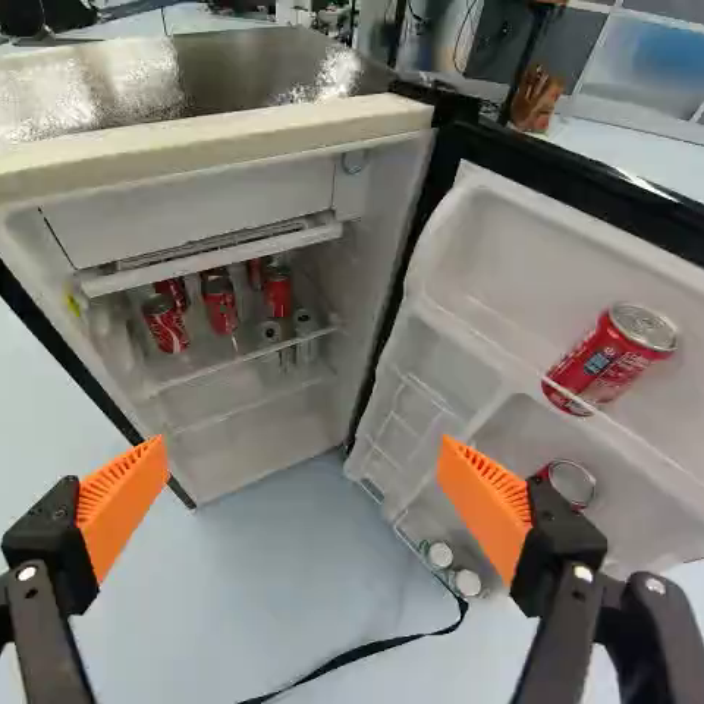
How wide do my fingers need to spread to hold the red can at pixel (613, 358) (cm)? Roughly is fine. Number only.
5
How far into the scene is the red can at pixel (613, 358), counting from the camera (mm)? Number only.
280
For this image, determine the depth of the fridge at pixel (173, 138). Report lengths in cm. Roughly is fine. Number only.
28
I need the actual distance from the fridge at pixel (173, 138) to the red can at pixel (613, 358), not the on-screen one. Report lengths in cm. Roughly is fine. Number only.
40
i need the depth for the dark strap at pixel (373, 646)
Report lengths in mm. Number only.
712
